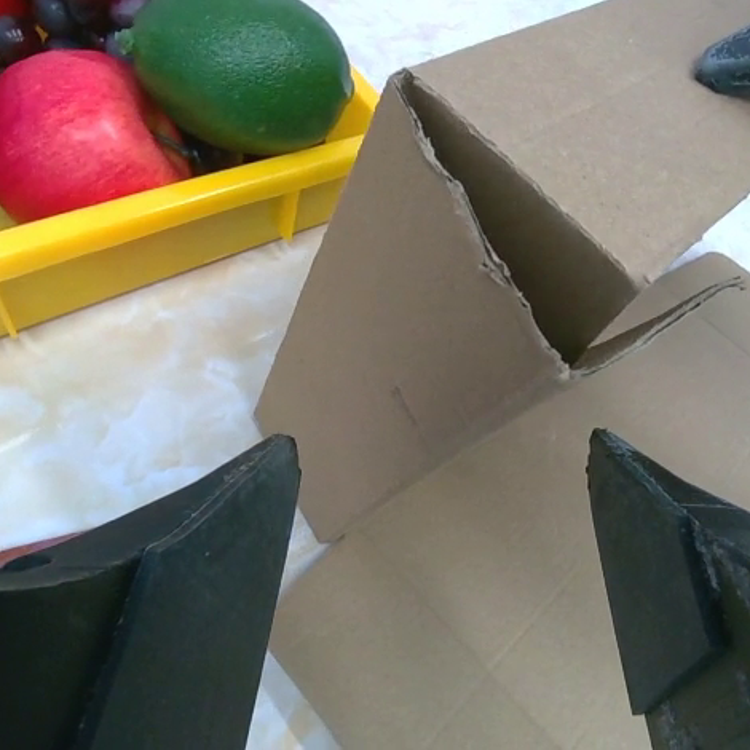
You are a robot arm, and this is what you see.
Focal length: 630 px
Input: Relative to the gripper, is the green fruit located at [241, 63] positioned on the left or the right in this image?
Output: left
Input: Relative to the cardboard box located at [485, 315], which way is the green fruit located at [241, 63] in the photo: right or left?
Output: left
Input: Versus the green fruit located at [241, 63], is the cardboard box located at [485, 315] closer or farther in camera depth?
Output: closer
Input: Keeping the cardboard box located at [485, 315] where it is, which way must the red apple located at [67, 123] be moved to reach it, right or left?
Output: right
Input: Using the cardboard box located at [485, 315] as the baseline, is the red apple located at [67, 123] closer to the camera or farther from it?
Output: farther
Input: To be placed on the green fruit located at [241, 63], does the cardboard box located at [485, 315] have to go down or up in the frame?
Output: up
